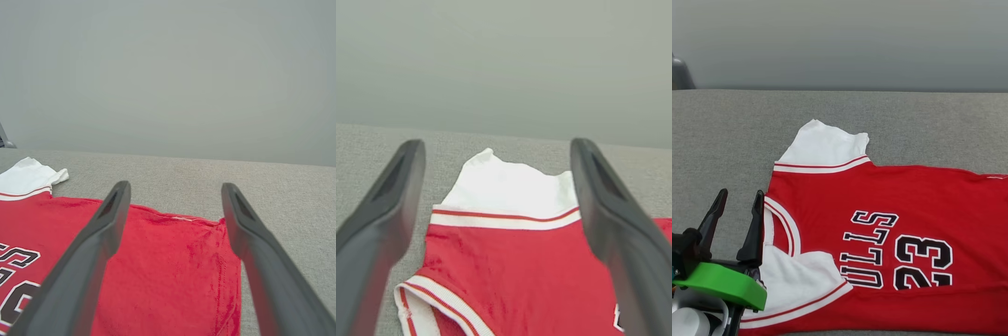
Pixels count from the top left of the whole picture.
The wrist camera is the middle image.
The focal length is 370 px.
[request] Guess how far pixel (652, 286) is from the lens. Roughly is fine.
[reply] About 0.07 meters from the camera.
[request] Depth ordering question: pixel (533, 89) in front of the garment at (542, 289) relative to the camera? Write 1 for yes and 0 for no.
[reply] 0
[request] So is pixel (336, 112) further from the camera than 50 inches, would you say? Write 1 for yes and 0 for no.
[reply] 0
